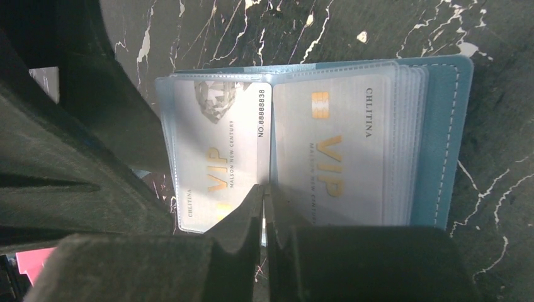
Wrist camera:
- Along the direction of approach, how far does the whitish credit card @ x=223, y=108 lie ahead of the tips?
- 0.030 m
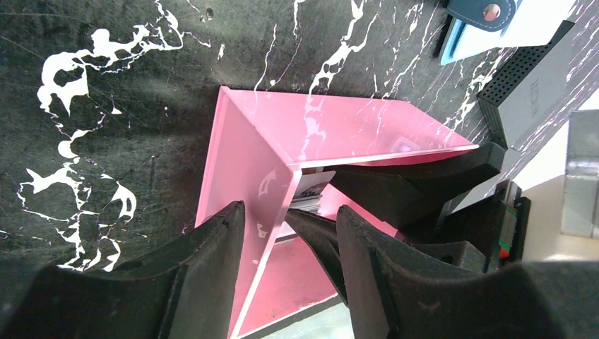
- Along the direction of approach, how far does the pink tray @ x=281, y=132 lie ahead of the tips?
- 0.022 m
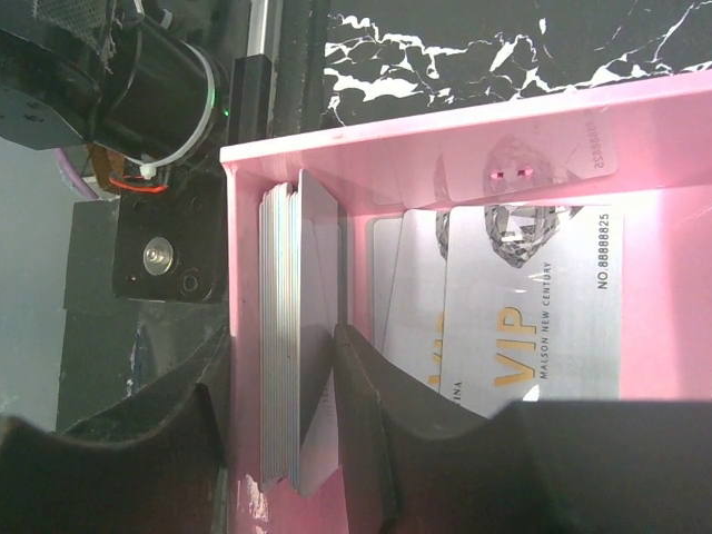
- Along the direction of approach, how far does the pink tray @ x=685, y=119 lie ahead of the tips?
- 0.009 m
